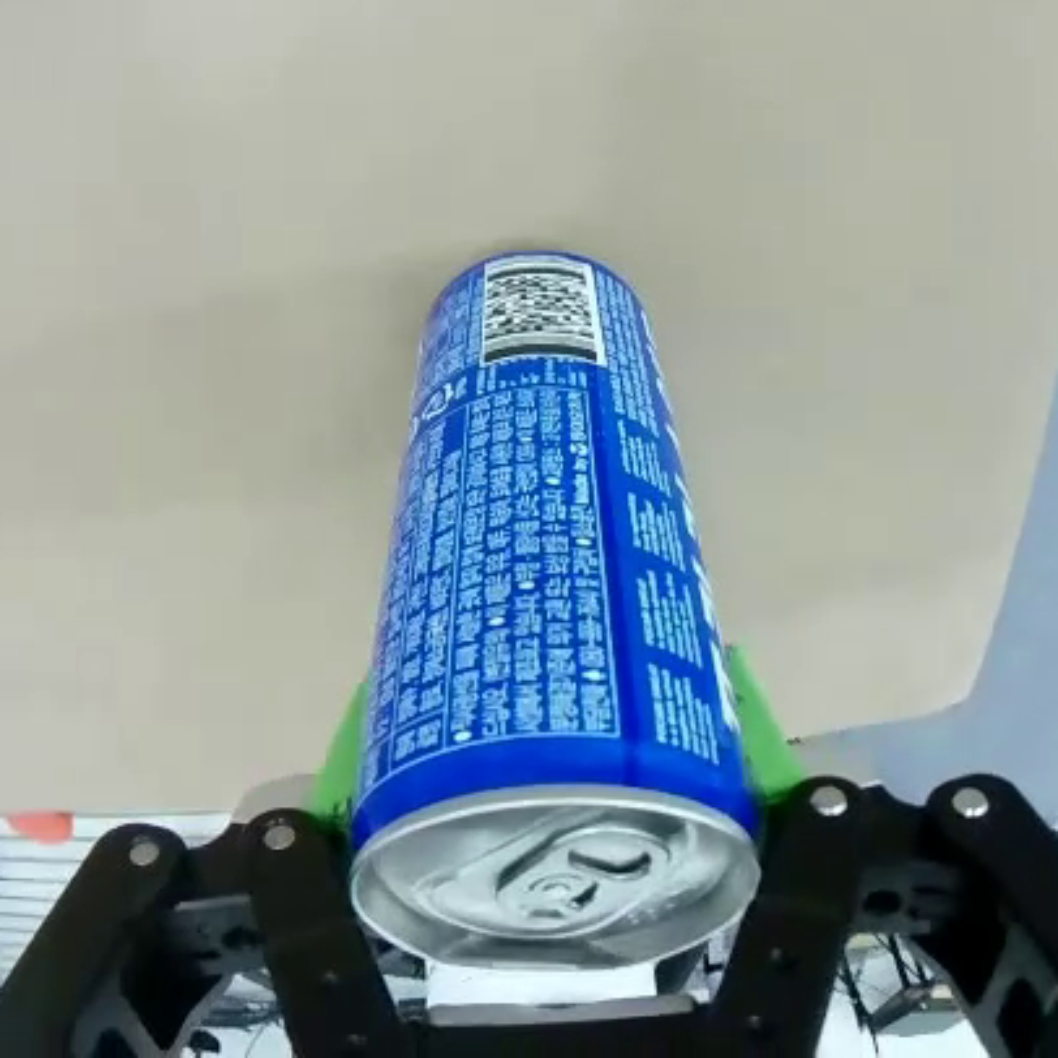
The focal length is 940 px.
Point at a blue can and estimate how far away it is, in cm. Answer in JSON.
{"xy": [538, 538], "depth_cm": 14.6}
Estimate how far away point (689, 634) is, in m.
0.14
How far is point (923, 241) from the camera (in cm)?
22.0
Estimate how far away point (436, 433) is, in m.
0.17
